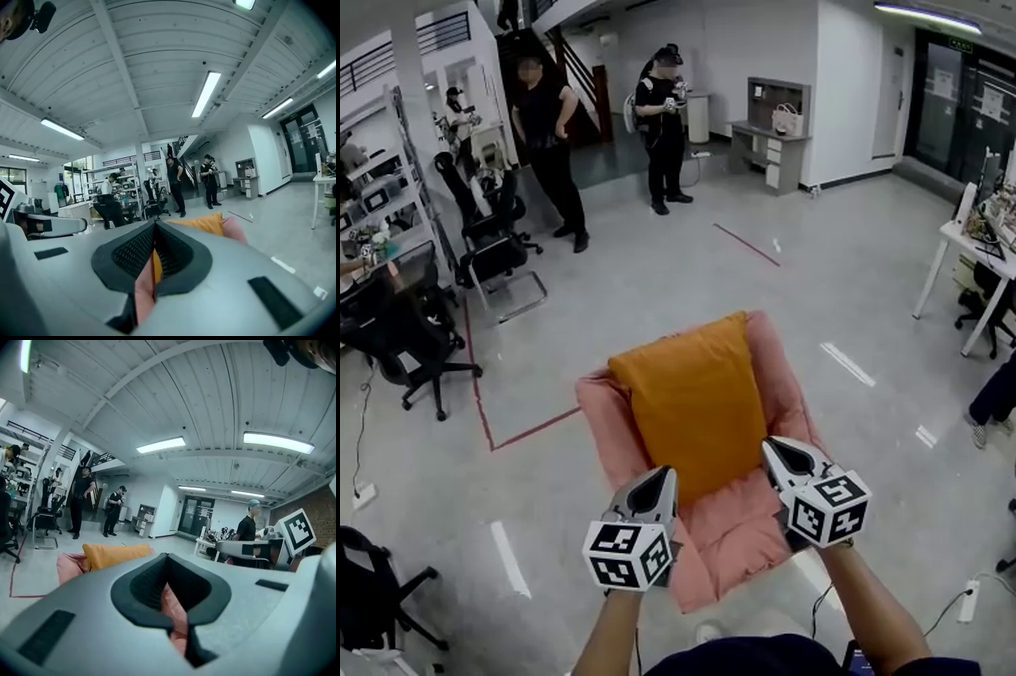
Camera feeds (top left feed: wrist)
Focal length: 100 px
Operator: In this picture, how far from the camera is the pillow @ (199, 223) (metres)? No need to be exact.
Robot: roughly 0.5 m
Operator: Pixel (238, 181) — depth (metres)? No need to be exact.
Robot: roughly 3.4 m
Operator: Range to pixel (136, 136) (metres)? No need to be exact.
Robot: roughly 3.4 m
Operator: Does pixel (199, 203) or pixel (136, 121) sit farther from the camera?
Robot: pixel (199, 203)
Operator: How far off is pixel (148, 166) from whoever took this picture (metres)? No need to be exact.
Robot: roughly 8.2 m
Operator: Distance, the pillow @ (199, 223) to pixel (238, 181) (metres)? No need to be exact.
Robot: roughly 3.9 m
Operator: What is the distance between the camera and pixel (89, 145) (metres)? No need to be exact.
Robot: roughly 3.0 m
